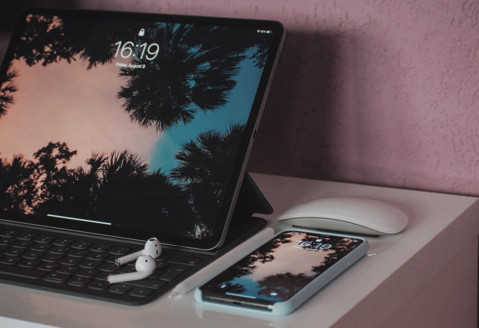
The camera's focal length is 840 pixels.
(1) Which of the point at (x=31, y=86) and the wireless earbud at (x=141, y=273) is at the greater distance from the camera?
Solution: point at (x=31, y=86)
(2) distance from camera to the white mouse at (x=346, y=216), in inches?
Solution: 29.0
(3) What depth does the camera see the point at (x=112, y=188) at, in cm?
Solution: 78.6
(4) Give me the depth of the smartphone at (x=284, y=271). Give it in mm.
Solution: 637
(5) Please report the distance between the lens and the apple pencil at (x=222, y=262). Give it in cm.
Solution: 67.1
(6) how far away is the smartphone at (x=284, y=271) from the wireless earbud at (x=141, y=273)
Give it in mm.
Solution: 111
